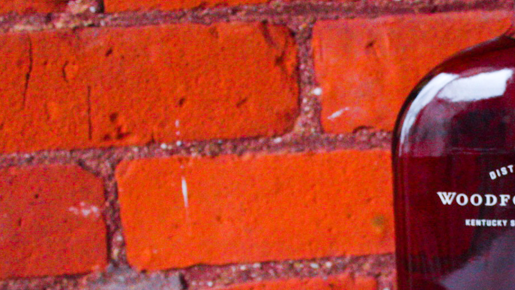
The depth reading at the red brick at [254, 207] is 85.0 cm.
